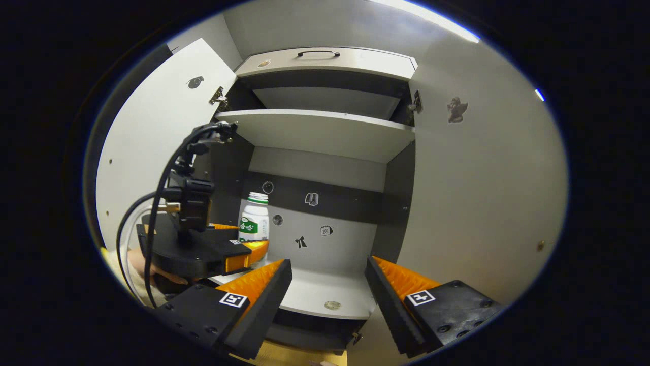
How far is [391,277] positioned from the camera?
97mm

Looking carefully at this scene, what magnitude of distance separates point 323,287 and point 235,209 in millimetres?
411

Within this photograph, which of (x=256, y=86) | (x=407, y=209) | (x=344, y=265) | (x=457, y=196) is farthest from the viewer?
(x=344, y=265)

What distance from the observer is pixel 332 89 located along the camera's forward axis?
38.2 cm

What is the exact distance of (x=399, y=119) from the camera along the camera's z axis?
1.210ft

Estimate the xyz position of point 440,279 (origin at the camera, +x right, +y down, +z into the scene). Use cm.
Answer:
(12.0, 11.0, 11.0)

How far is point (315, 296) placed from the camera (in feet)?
1.021

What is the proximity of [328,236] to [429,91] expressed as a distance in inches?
20.23

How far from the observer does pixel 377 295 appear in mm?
94

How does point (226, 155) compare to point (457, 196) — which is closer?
point (457, 196)

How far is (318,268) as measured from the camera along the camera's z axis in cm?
49.8

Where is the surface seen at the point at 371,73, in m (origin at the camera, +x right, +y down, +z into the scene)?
(0.108, -0.301, 0.280)

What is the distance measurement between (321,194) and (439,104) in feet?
1.416

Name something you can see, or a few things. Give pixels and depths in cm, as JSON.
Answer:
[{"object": "cabinet", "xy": [395, 204], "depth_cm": 35.7}]

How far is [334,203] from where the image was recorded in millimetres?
514

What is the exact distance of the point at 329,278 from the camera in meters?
0.431

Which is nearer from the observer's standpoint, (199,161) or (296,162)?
(199,161)

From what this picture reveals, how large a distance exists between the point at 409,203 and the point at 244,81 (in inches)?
22.28
